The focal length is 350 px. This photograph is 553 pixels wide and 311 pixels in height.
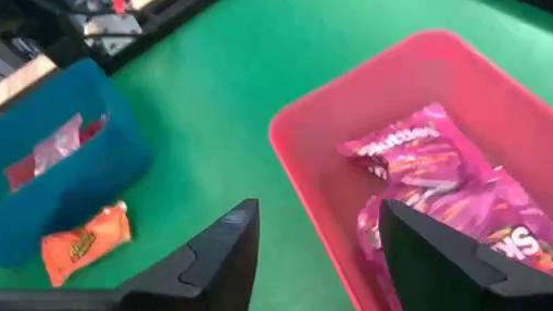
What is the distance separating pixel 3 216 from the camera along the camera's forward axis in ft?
0.94

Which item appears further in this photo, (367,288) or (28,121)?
(28,121)

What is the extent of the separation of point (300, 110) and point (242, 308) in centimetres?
15.2

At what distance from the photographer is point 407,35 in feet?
1.02

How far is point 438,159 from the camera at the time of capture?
0.21 m

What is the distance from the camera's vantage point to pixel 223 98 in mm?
353

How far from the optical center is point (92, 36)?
43.7cm

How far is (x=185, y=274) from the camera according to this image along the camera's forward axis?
6.2 cm

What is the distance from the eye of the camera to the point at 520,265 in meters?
0.06

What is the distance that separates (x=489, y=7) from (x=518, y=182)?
17.6 centimetres

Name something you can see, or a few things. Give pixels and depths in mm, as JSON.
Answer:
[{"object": "pink-red bin", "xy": [308, 137], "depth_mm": 235}, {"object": "orange packet", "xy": [86, 244], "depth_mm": 291}, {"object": "dark blue bin", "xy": [47, 182], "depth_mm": 286}]

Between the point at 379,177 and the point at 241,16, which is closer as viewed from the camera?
the point at 379,177

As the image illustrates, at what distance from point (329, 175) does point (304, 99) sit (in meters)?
0.07

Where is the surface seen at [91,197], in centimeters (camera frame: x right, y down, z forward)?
(-16.3, 3.7, 31.9)

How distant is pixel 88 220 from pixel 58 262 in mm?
44

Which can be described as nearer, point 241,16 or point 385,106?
point 385,106

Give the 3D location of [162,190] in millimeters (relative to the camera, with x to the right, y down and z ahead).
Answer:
(-99, 31, 314)

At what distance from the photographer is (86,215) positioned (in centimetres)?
32.8
